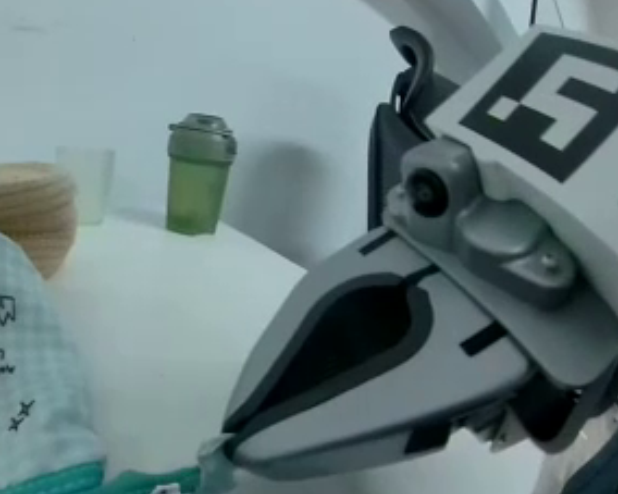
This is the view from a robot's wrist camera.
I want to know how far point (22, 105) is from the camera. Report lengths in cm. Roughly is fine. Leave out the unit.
39

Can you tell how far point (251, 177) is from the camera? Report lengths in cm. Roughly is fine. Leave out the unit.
77

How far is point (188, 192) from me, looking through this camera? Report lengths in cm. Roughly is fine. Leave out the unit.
41

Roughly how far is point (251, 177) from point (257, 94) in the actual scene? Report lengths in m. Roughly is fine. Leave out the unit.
0.18

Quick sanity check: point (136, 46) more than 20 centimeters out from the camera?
Yes

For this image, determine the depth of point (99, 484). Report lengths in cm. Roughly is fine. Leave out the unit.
8

